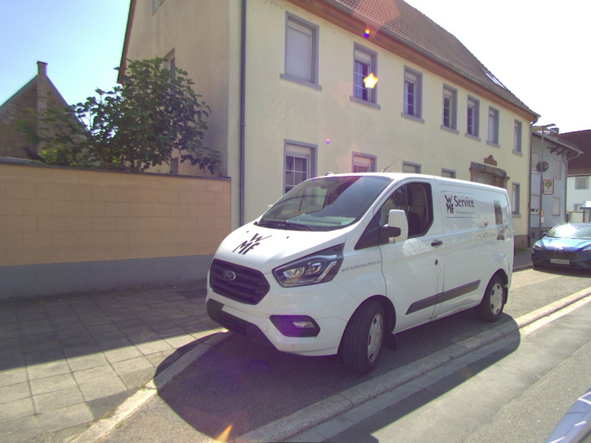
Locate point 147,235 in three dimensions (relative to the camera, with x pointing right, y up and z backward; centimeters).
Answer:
(-273, -25, -680)

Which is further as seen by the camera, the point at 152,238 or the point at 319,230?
the point at 152,238

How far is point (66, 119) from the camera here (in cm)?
649

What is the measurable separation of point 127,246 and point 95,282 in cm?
78

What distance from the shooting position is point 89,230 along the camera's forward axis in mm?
6182

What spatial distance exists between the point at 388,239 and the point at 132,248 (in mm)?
4904

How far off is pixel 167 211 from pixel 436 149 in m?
9.85

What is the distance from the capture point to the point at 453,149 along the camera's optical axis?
45.0ft

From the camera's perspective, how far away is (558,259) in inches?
425

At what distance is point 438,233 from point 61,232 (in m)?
5.70

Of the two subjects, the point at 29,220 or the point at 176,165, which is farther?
the point at 176,165

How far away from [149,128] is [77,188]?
1.74 m

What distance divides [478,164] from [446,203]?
12337 mm

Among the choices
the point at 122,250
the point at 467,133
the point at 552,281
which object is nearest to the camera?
the point at 122,250

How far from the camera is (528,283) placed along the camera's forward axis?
330 inches

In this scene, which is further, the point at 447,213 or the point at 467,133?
the point at 467,133

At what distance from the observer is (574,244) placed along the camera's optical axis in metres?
10.7

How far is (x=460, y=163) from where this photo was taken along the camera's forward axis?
14.1 m

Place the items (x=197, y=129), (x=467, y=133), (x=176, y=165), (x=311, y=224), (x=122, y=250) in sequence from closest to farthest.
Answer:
(x=311, y=224)
(x=122, y=250)
(x=197, y=129)
(x=176, y=165)
(x=467, y=133)

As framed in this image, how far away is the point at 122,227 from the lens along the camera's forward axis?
6527 mm

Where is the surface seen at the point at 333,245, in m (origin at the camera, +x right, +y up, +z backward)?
(0.34, -0.21, -3.30)

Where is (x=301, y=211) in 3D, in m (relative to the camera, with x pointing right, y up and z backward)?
(0.07, 0.12, -4.54)

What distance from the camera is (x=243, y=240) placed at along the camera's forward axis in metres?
3.84
